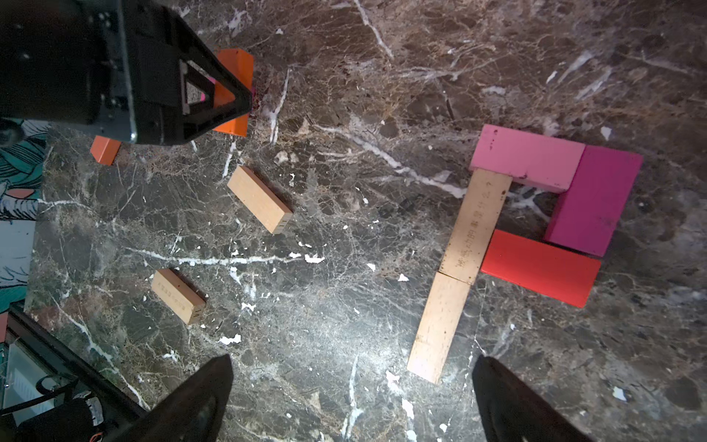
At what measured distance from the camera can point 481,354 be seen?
18.7 cm

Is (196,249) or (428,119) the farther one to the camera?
(196,249)

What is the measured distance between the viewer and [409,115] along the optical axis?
0.684 feet

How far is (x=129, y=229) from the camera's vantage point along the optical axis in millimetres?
342

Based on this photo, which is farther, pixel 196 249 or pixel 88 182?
pixel 88 182

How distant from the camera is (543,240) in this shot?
0.170 metres

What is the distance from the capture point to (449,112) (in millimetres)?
197

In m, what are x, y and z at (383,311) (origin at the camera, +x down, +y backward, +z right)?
(0.068, -0.214, 0.029)

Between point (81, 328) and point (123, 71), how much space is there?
458mm

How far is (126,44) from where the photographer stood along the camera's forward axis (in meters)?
0.110

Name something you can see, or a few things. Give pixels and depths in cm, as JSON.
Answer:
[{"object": "dark magenta block", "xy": [594, 199], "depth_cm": 15.2}, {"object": "red block", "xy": [539, 267], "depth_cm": 16.1}, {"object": "pink block", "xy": [526, 157], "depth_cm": 16.6}]

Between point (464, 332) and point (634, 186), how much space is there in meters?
0.140

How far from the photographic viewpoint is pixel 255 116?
266 millimetres

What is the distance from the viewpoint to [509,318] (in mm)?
181

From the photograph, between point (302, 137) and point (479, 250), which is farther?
point (302, 137)

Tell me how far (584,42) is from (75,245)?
649 mm

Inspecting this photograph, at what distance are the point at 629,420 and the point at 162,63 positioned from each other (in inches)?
13.08

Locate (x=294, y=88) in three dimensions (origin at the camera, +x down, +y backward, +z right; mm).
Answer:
(-130, -250, -56)
